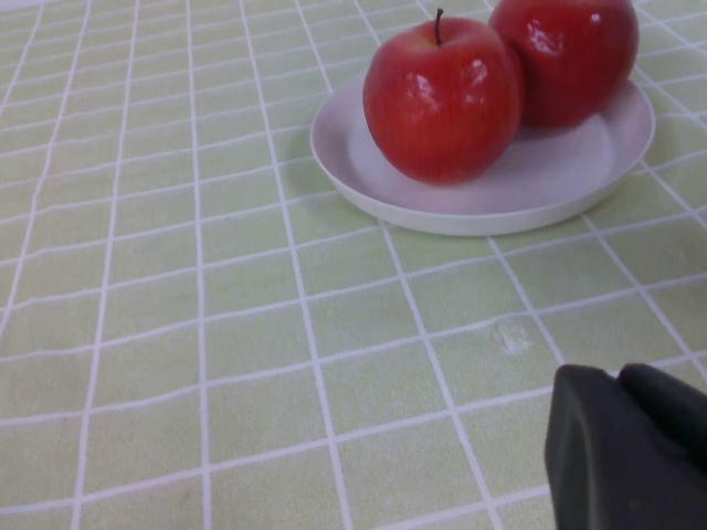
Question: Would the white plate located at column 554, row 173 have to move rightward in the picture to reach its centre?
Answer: No

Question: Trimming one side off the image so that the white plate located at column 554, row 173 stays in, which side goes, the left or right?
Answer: Left

